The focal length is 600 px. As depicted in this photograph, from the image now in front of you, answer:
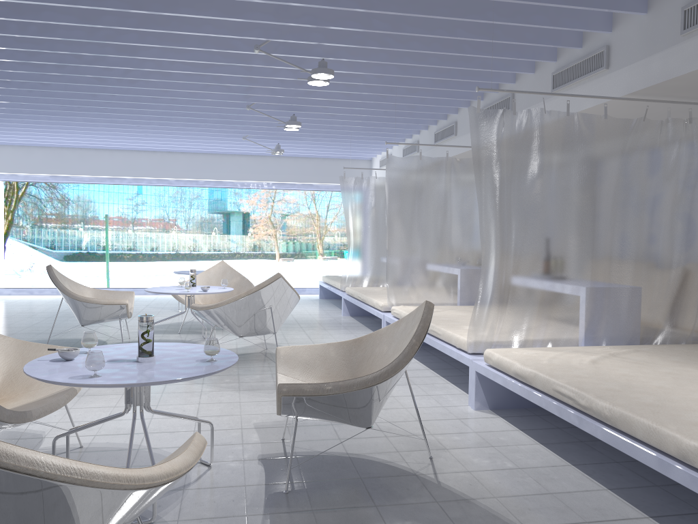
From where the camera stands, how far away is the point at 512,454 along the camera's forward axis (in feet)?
9.72

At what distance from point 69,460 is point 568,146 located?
3.44 metres

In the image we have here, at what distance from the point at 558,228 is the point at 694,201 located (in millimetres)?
973

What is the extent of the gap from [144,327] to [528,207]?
2.45 metres

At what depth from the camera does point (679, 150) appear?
3.94 metres

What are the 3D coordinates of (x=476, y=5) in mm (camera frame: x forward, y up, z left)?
(3870, 1639, -814)

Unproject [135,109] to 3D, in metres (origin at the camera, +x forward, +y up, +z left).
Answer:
(6.83, 1.72, 2.41)

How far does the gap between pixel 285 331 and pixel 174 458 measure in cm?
513

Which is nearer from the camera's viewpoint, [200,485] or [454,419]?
[200,485]

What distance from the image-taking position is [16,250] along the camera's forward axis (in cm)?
1151

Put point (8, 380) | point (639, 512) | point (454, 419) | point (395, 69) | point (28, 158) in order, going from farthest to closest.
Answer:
1. point (28, 158)
2. point (395, 69)
3. point (454, 419)
4. point (8, 380)
5. point (639, 512)

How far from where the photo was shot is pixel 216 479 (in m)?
2.61

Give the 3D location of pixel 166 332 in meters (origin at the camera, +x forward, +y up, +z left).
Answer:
(6.48, -0.76, 1.96)

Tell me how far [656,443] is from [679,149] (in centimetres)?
249

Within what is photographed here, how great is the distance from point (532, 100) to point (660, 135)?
1372 mm

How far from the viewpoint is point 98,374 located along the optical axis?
86.8 inches

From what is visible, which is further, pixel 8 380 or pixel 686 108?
pixel 686 108

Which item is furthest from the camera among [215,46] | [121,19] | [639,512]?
[215,46]

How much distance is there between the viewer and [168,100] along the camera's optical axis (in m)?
6.53

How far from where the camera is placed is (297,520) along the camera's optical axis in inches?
88.2

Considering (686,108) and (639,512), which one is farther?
(686,108)

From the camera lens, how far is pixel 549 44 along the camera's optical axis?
4.35 m

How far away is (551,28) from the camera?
4.01 metres
